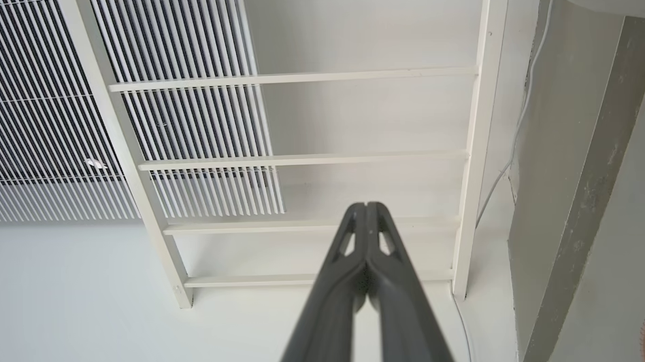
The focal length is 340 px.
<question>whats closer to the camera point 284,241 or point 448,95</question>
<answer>point 448,95</answer>
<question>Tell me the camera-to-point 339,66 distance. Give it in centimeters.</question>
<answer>92.5 centimeters</answer>
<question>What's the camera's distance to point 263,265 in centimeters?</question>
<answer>105.1 centimeters</answer>
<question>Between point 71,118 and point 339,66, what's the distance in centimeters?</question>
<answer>77.7 centimeters</answer>
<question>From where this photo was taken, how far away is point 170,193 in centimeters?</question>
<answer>100.4 centimeters</answer>
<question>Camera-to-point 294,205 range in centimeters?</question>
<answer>109.6 centimeters</answer>
